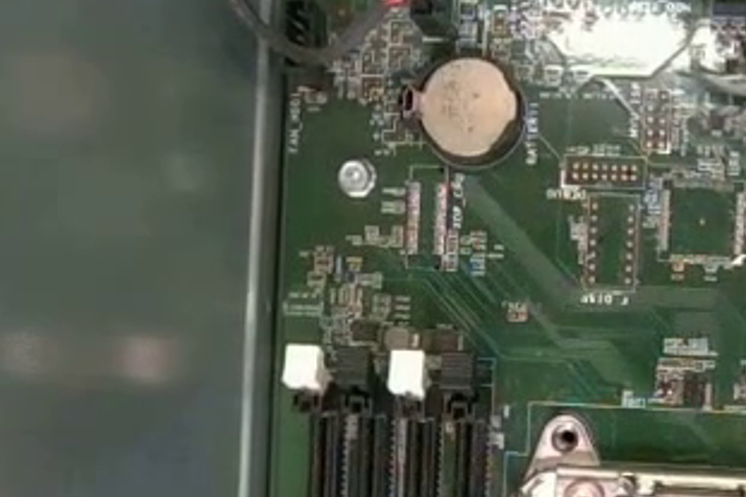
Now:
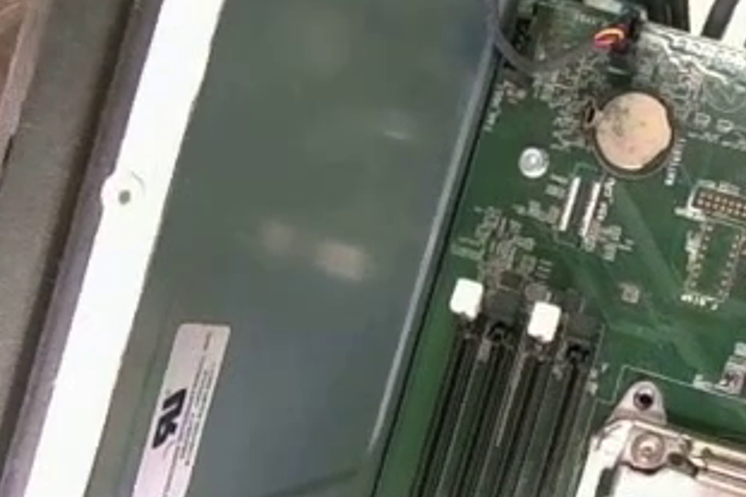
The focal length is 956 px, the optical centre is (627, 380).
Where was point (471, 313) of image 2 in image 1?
[315, 385]
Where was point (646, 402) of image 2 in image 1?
[569, 441]
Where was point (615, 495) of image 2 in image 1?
out of view
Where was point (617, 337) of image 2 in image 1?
[514, 369]
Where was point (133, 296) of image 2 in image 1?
out of view
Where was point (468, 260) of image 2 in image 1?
[307, 319]
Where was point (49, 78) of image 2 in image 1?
out of view
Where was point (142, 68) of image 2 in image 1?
out of view
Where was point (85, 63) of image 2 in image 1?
out of view
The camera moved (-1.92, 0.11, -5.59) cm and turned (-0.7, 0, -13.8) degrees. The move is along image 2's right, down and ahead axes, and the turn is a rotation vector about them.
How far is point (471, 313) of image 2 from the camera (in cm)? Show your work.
In image 1: (315, 385)
Lens distortion: small
Corrected for the turn = (315, 385) rotated by (0.7, 0, 13.8) degrees = (324, 299)
Parallax in x = 324 − 471 = -147 px
Pixels from centre = 324 − 627 = -303 px
Depth = (focal length × move right − pixels from centre × move ahead) / parallax = (956 × (-1.92) − (-303) × (-5.59)) / (-147) = (-1835.52 − 1693.77) / (-147) = -3529.29 / (-147) = 24.0 cm
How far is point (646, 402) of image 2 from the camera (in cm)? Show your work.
In image 1: (569, 441)
Lens distortion: small
Corrected for the turn = (569, 441) rotated by (0.7, 0, 13.8) degrees = (558, 414)
Parallax in x = 558 − 646 = -88 px
Pixels from centre = 558 − 627 = -69 px
Depth = (focal length × move right − pixels from centre × move ahead) / parallax = (956 × (-1.92) − (-69) × (-5.59)) / (-88) = (-1835.52 − 385.71) / (-88) = -2221.23 / (-88) = 25.2 cm
